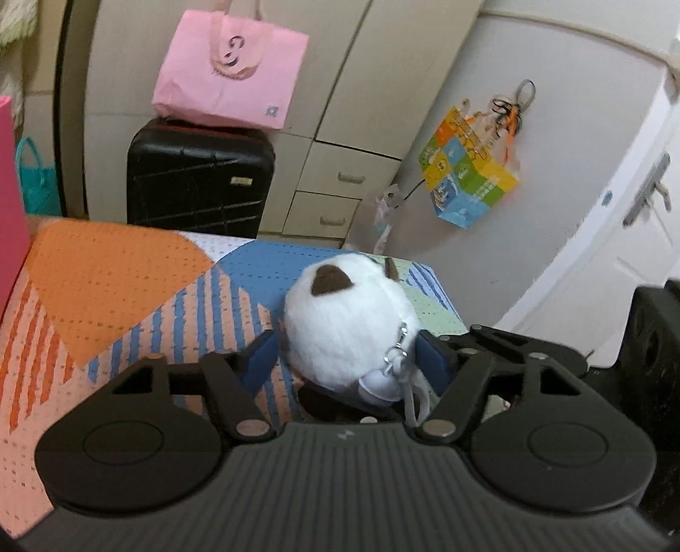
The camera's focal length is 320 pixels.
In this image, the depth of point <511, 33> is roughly 644 mm.
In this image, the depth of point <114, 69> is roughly 525 mm.
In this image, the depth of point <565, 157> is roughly 531 mm.
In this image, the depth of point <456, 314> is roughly 284 mm.
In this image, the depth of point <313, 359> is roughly 141 mm.
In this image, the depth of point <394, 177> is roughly 1118 mm.
